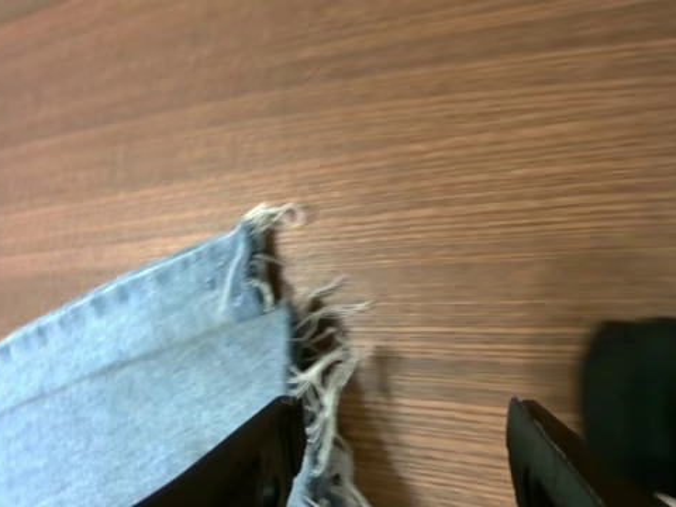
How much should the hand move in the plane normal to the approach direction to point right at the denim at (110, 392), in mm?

Go 139 mm left and 77 mm down.

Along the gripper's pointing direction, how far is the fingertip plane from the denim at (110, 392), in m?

About 0.093 m along the axis.

